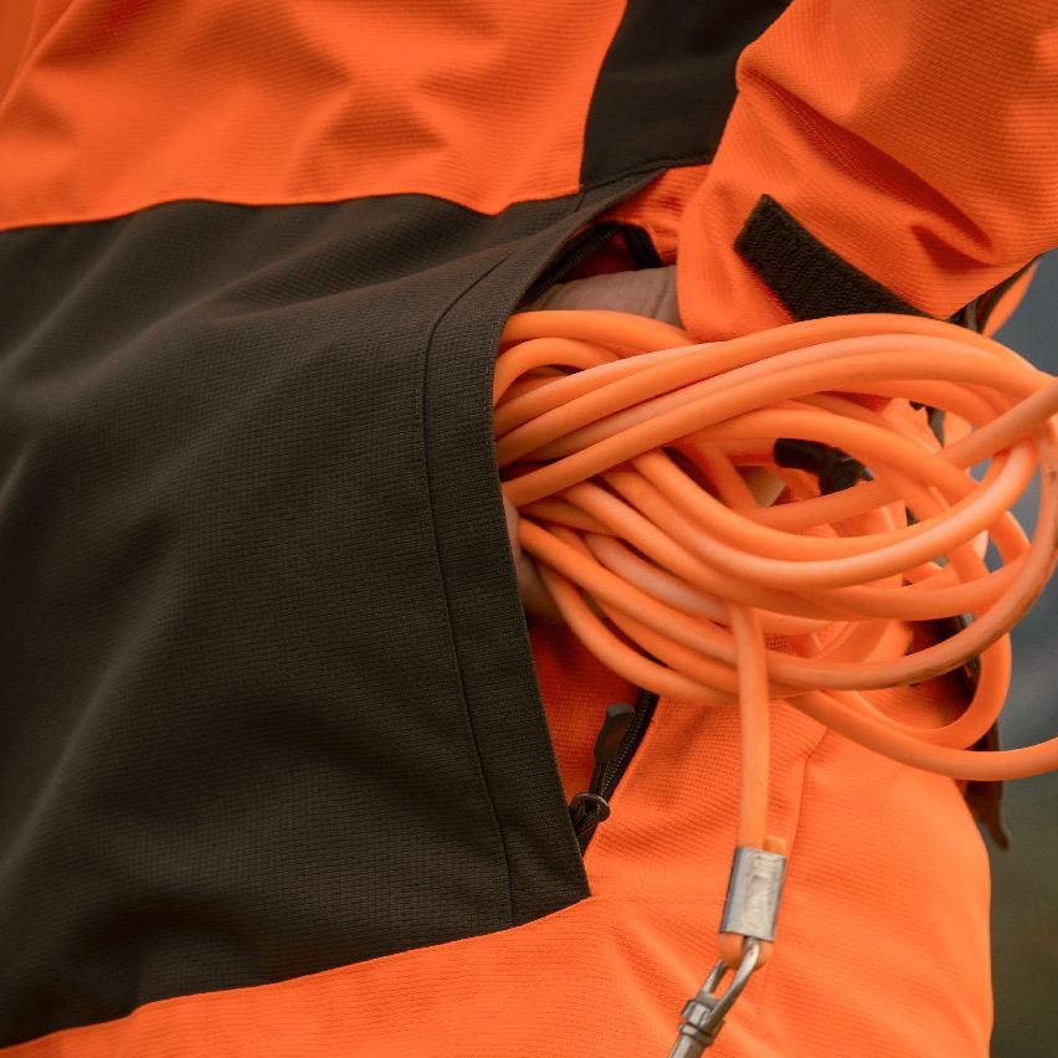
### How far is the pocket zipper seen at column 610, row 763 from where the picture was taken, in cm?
72.9 centimeters

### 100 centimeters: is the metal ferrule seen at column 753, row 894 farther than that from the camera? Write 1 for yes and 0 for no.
0

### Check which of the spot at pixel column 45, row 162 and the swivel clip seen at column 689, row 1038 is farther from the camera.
the spot at pixel column 45, row 162

